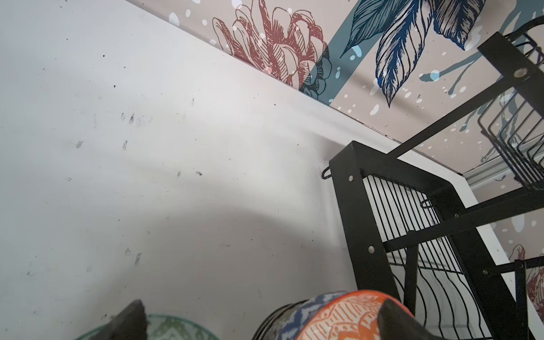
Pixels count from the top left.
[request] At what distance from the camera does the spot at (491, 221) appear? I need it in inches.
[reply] 8.1 inches
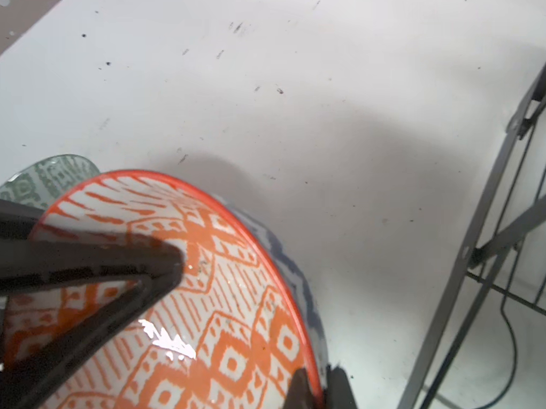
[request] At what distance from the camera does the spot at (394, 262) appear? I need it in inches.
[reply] 10.5 inches
